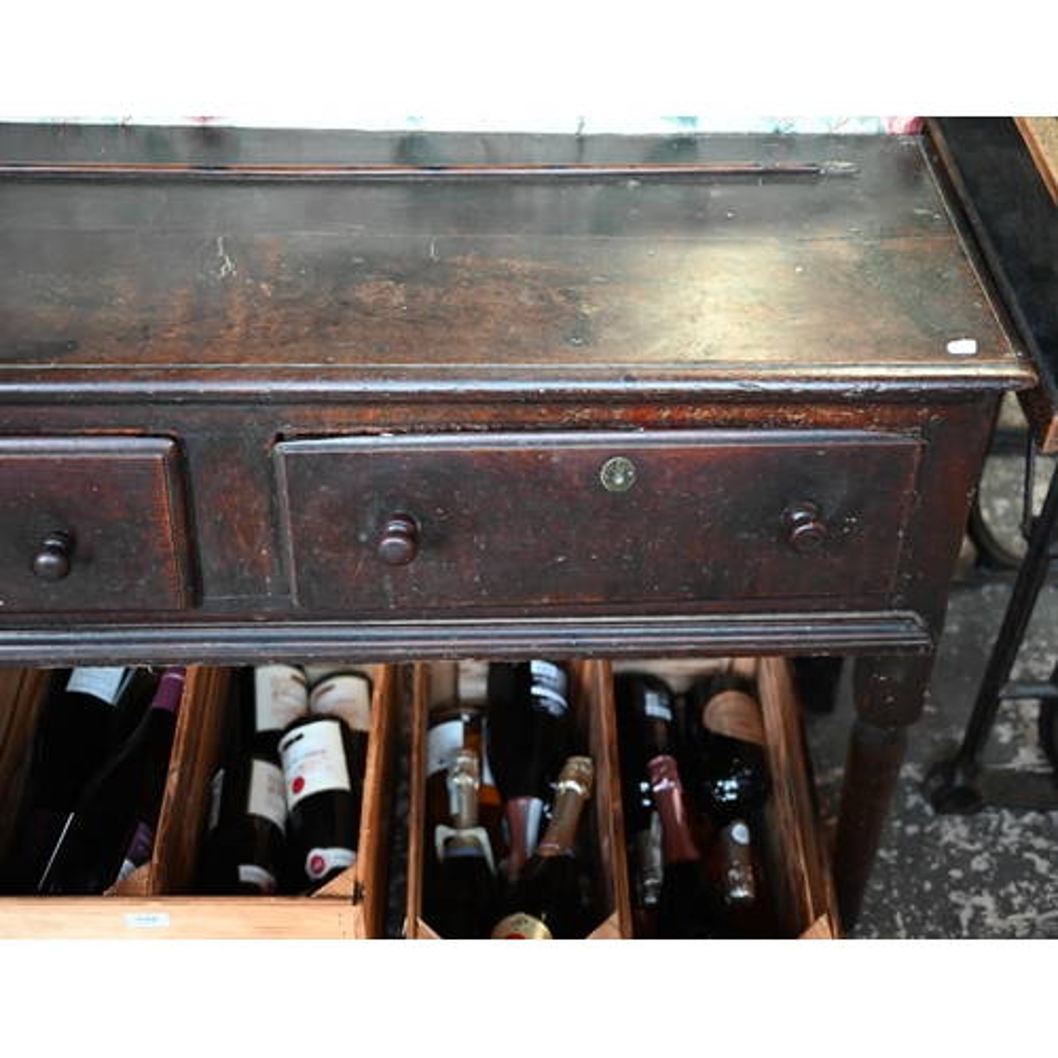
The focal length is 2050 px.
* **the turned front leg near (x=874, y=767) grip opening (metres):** 0.05
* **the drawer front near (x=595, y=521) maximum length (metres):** 0.51
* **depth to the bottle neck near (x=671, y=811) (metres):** 2.12
